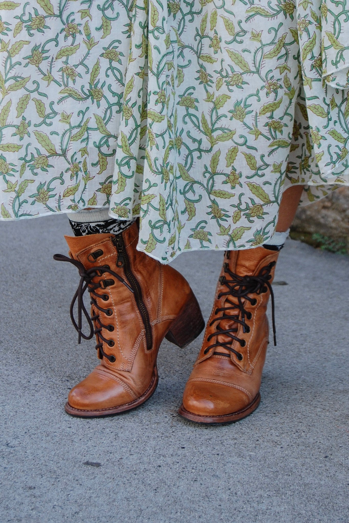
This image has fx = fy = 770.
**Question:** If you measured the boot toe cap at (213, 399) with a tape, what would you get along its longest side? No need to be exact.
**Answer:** 9cm

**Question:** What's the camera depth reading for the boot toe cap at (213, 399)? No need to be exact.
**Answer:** 97cm

